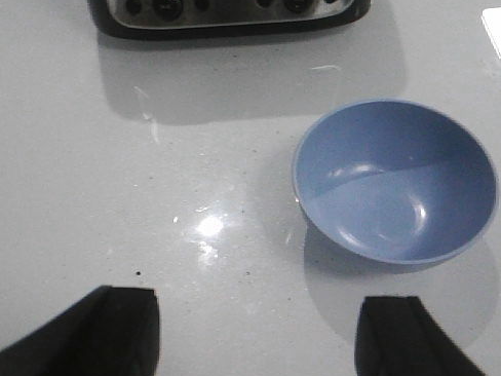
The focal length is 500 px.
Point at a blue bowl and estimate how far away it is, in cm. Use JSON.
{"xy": [393, 181], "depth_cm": 39.1}
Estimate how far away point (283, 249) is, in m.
0.368
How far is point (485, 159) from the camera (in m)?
0.340
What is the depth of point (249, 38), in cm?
49.0
